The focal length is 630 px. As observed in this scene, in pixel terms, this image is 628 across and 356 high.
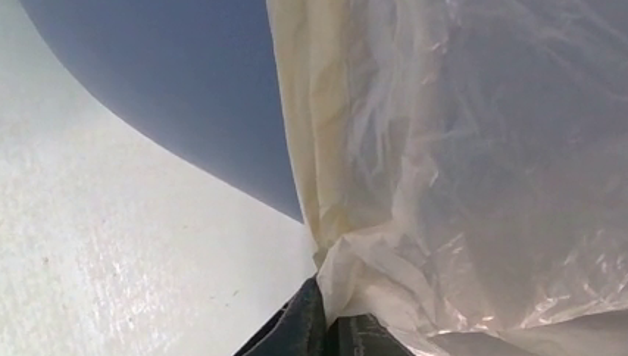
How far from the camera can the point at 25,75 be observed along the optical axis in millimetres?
213

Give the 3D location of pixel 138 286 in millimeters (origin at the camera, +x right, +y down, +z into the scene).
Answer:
(-84, 52, 305)

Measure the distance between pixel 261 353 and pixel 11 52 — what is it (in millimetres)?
155

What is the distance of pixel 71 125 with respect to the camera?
23.7cm

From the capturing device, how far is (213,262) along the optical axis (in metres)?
0.357

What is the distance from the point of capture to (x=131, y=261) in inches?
11.59

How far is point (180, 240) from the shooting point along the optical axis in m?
0.321

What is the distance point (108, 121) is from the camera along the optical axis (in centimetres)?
25.2

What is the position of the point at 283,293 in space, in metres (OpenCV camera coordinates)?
(-0.022, 0.084, 0.455)

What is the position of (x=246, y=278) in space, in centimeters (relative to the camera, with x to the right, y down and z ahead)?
(-4.3, 6.4, 39.8)

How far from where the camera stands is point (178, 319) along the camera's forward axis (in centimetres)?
34.7

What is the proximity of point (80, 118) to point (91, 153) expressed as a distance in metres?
0.016

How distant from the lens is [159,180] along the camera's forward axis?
0.291m

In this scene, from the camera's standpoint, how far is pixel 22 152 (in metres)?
0.223
